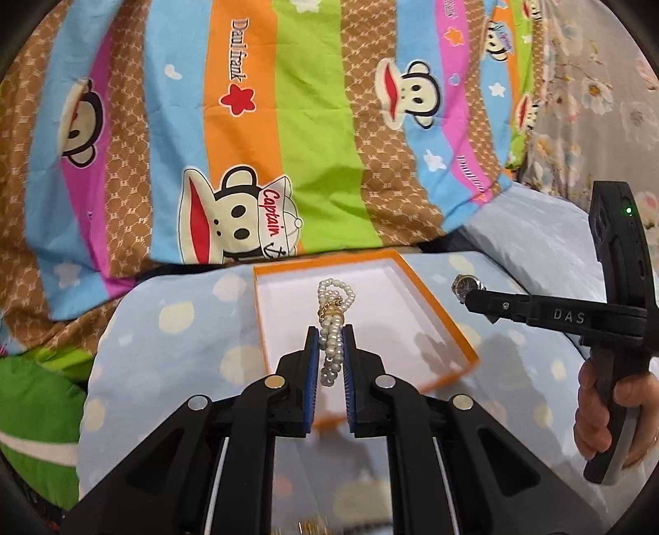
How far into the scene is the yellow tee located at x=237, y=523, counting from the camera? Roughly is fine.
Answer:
I can't tell, because I don't see any yellow tee.
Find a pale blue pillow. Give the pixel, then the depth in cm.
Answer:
x=531, y=247, 41 cm
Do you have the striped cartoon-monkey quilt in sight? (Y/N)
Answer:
Y
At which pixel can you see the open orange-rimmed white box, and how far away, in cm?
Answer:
x=432, y=313, 30 cm
